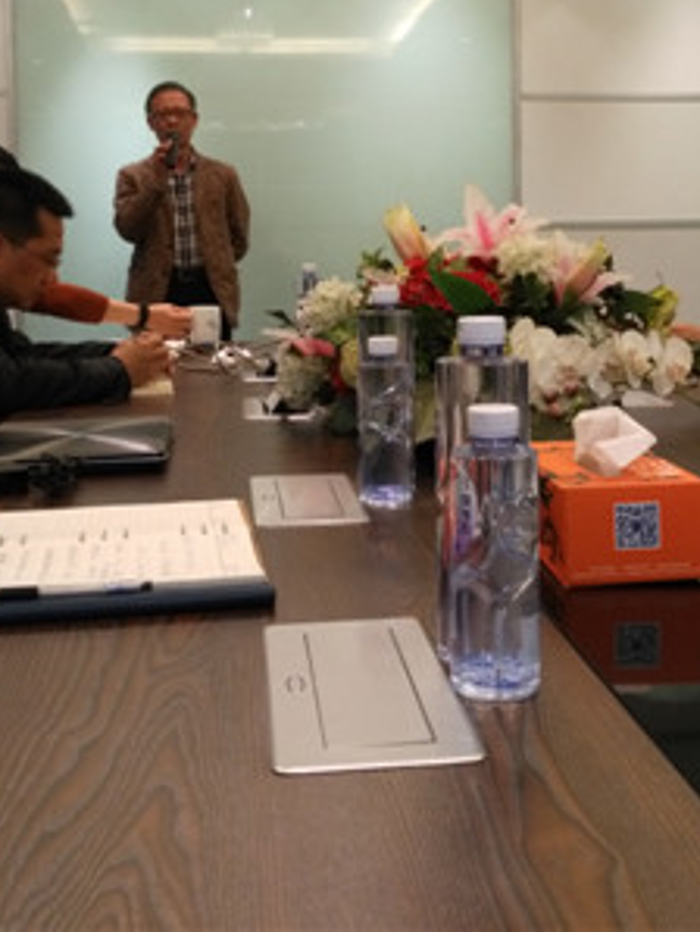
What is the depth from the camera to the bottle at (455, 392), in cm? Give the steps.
Edges: (442, 357), (442, 661)
Physical size parallel to the image plane ≈ 21.6 cm
Size in the image = 661 - 357 = 304 px
Focal length ≈ 1260 px
Distance from the camera = focal length × physical size / size in the image = 1260 × 21.6 / 304 = 89.5 cm
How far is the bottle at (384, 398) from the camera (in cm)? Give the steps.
Edges: (386, 285), (384, 511)
Physical size parallel to the image plane ≈ 25.9 cm
Size in the image = √((386 - 384)² + (511 - 285)²) = 226 px
Distance from the camera = focal length × physical size / size in the image = 1260 × 25.9 / 226 = 144.4 cm
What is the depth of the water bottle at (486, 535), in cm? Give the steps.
Edges: (494, 403), (492, 703)
Physical size parallel to the image plane ≈ 19.6 cm
Size in the image = √((494 - 492)² + (703 - 403)²) = 300 px
Distance from the camera = focal length × physical size / size in the image = 1260 × 19.6 / 300 = 82.3 cm
